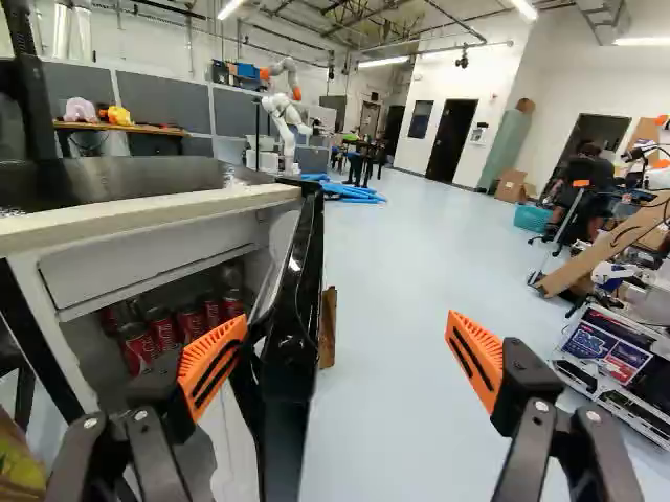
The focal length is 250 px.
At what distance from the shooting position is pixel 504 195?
225.07 inches

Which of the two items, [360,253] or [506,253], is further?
[506,253]

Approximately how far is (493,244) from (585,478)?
339.3 cm

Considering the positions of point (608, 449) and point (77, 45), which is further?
point (77, 45)

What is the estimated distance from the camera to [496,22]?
5024 millimetres

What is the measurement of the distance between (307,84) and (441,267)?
704.6cm

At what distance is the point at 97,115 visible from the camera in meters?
2.062

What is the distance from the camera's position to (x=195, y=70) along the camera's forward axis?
5.125 metres

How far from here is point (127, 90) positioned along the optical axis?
7.382 ft

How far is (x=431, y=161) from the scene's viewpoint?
23.015ft

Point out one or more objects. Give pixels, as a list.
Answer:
- fridge door (290, 366)

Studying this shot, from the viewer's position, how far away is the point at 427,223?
132.77 inches

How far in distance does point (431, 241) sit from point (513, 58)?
518.7cm

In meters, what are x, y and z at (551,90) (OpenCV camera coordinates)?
(4.288, -3.572, 5.063)

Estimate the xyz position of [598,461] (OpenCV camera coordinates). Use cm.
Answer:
(8.7, 6.9, 8.2)

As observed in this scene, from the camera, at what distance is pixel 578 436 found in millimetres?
98

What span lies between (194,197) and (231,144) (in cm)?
318.0

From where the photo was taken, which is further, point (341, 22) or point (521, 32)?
point (341, 22)
